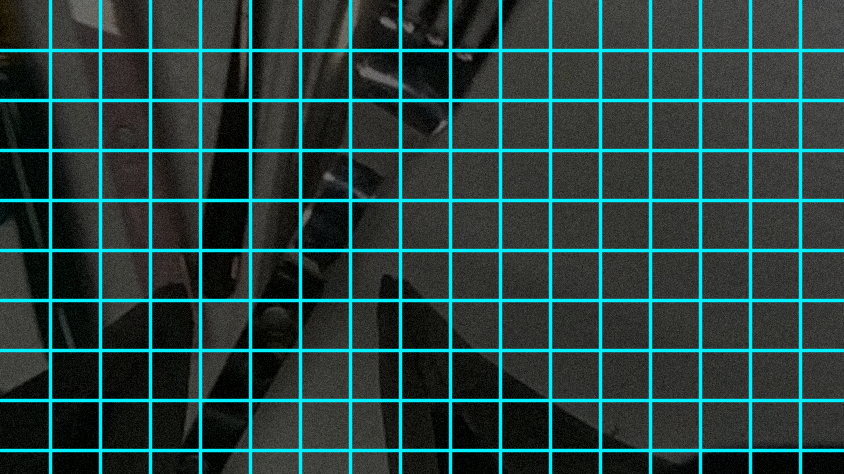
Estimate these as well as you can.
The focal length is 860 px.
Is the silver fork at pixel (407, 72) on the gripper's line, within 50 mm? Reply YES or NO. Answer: YES
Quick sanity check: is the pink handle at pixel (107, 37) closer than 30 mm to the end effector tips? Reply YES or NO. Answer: NO
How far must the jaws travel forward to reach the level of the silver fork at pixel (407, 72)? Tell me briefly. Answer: Roughly 56 mm ahead of the tips.
